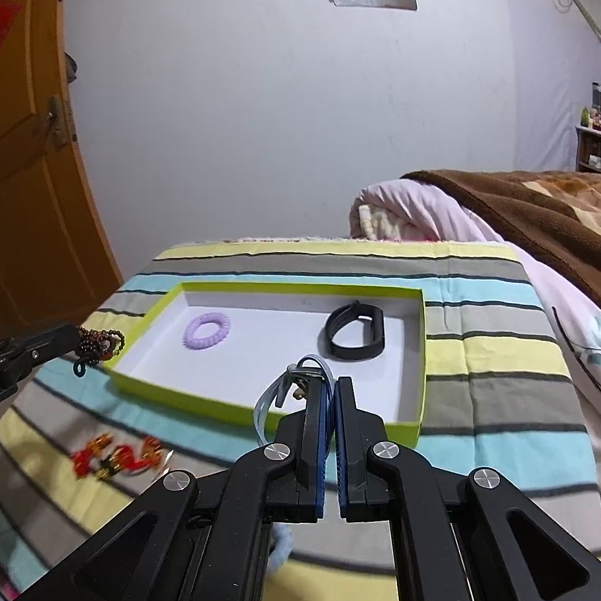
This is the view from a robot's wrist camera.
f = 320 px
Operator: Against the black wristband, is the striped cloth @ (502, 404) farther from or nearer to the camera? Reply farther or closer.
Robot: Closer.
Operator: To bring the striped cloth @ (502, 404) to the black wristband, should the robot move it toward the left or the right side of the image?
Robot: Left.
Operator: Looking from the black wristband in the image, is the striped cloth @ (502, 404) up or down?
Robot: Down.
Operator: Is the black wristband thinner than 3 cm across?
Robot: No.
